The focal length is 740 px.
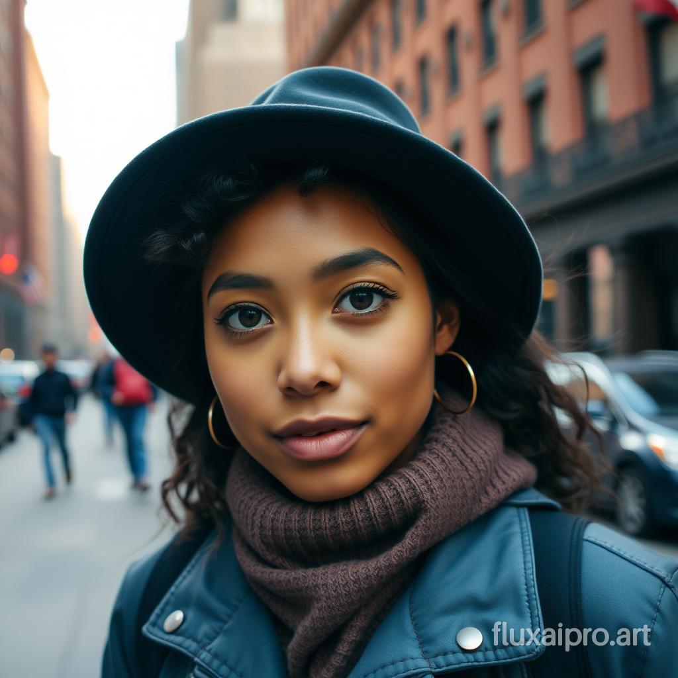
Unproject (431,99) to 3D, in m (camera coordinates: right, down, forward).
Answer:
(3.27, -8.48, 26.08)

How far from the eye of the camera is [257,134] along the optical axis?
1.45 m

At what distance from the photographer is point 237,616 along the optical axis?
1.53m

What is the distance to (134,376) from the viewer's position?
9.24 metres

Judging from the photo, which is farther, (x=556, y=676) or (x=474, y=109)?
(x=474, y=109)

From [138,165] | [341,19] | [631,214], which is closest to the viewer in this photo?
[138,165]

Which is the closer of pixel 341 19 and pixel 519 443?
pixel 519 443

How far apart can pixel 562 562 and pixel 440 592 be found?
9.1 inches

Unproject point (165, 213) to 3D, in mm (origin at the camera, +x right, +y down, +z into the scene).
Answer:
(-387, -281, 1646)

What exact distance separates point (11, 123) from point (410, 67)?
5981 centimetres

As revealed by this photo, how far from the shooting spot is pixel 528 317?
1713mm

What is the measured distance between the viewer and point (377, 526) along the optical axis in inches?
54.6

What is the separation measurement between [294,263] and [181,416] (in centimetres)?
98

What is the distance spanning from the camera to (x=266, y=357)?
143 centimetres

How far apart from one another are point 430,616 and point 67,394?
373 inches

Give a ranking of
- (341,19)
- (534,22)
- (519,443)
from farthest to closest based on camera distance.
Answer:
(341,19) → (534,22) → (519,443)

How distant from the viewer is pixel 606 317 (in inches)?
753

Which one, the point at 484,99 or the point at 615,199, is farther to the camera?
the point at 484,99

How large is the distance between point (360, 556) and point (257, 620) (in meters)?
0.27

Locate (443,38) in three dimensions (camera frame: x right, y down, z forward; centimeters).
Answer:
(348, -997, 2439)

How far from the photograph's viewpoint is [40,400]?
9.76 metres

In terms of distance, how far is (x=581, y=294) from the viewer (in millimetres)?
19312

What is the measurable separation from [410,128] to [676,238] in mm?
17056
